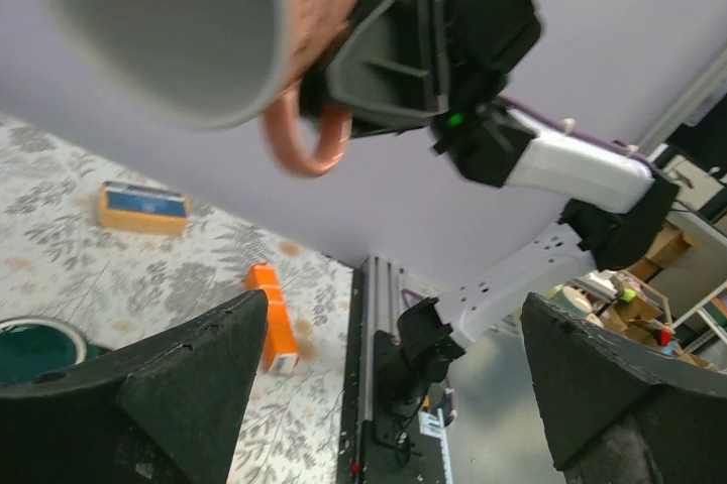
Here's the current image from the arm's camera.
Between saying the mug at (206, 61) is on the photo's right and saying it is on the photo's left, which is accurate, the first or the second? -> the second
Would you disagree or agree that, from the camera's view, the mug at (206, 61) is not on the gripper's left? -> disagree
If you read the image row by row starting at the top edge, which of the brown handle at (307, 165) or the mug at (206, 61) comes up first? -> the mug
